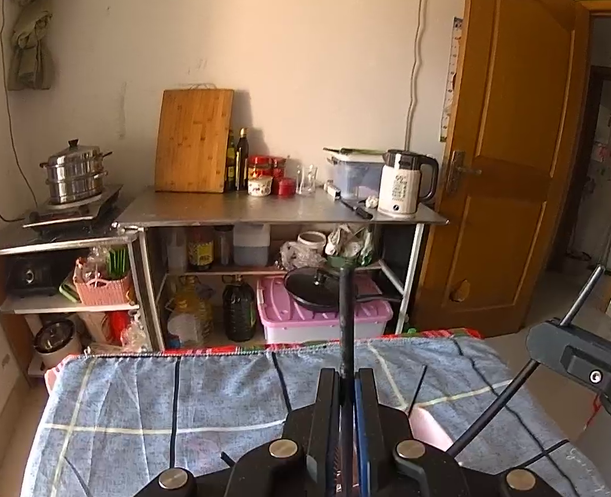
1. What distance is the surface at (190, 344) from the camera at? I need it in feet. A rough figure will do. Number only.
5
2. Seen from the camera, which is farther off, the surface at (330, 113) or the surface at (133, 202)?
surface at (330, 113)
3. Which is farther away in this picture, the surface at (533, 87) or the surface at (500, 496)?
surface at (533, 87)
